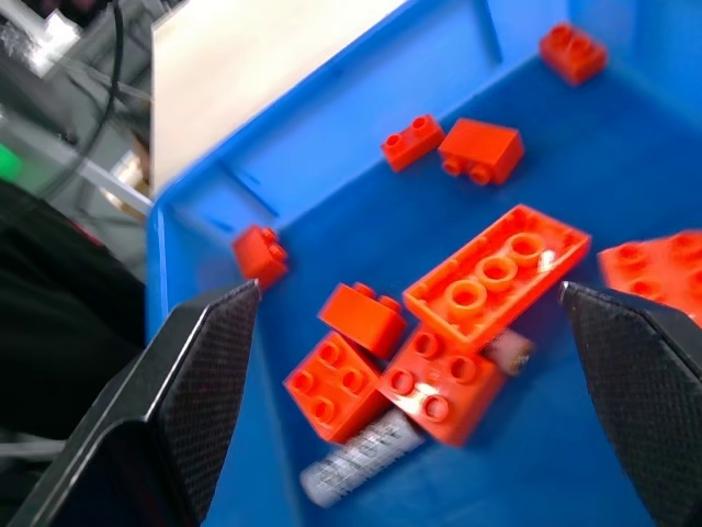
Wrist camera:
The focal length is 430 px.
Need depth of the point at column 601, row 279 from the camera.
15.6cm.

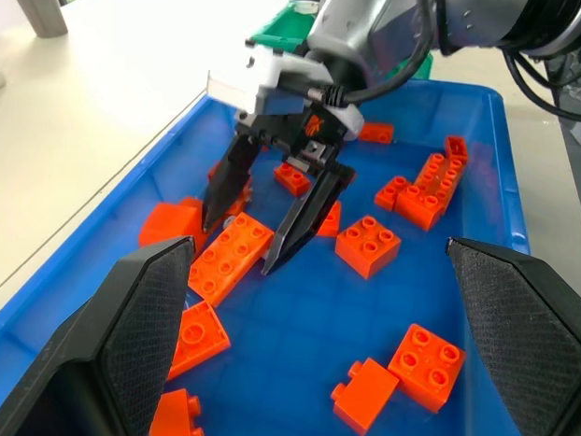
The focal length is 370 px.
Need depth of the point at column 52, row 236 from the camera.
28.4cm.

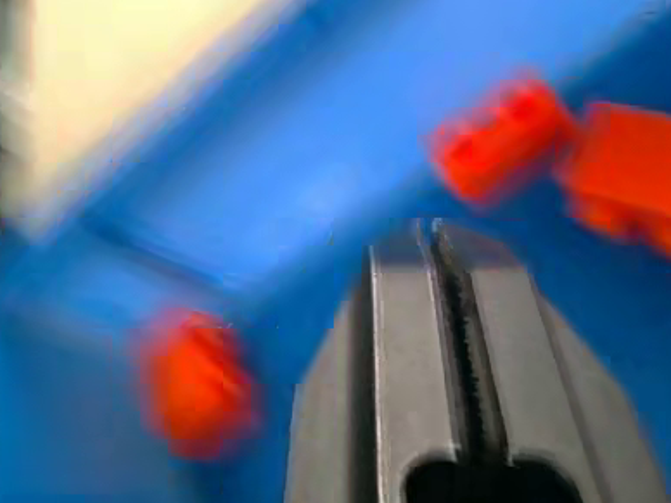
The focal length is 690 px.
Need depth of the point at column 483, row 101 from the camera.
17.1cm.

